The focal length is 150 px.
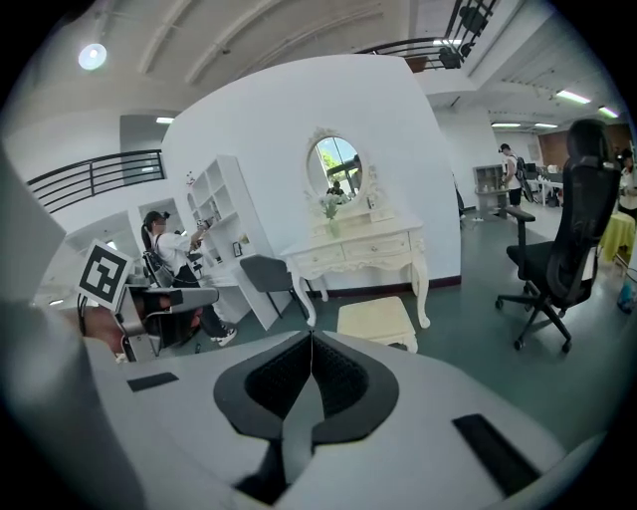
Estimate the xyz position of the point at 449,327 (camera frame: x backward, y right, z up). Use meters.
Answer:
(-0.812, 0.962, -0.516)

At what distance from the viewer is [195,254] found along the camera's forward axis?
1.996 meters

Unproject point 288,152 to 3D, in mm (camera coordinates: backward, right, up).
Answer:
(-1201, -248, 929)

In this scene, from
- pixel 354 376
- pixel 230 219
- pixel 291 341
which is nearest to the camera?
pixel 354 376

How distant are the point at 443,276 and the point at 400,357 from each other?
156.9 cm

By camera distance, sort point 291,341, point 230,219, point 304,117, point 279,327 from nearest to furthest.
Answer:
point 291,341
point 304,117
point 279,327
point 230,219

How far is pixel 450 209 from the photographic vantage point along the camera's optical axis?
0.930 meters

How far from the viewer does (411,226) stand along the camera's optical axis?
72.4cm

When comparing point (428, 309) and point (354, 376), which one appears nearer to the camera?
point (354, 376)

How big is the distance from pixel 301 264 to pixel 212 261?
1644 mm

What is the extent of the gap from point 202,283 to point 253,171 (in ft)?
4.776

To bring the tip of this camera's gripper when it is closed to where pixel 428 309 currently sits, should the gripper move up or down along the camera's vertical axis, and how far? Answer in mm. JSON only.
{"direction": "down", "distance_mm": 392}

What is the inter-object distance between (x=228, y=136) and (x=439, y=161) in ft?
6.862

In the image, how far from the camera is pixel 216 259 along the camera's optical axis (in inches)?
75.44

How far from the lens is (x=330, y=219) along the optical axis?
3.125 feet

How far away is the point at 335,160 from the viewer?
1.123 metres

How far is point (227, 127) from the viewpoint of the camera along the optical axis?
1.263 m

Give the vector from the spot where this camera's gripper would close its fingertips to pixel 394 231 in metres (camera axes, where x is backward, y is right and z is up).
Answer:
(-0.654, 0.437, 0.183)

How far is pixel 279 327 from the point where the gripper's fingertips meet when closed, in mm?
1580

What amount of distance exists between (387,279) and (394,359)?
4.829ft

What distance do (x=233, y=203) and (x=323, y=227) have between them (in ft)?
3.117

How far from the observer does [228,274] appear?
1292 mm

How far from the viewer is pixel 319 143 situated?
3.588 ft

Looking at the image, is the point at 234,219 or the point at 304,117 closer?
the point at 304,117

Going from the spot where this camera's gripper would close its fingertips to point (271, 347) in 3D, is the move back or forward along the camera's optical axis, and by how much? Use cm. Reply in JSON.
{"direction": "back", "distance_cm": 2.6}

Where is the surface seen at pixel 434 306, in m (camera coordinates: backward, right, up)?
(-1.034, 0.992, -0.424)

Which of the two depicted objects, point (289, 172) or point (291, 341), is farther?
point (289, 172)
